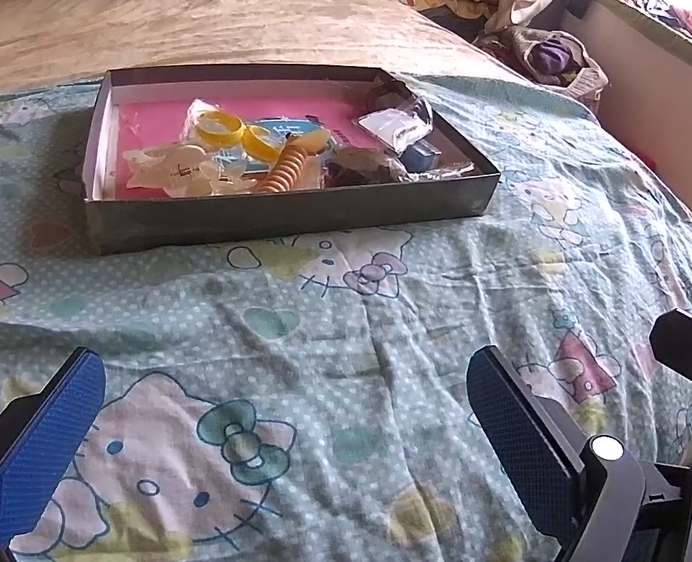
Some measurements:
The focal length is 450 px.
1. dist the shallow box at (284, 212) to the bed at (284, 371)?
Best guess: 10.5 centimetres.
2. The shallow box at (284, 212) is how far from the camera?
I'd estimate 27.3 centimetres.
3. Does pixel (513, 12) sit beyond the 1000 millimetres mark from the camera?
yes
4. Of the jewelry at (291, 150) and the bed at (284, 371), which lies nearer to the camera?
Pretty sure it's the bed.
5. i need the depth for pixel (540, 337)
Somewhere near 27.5 centimetres.
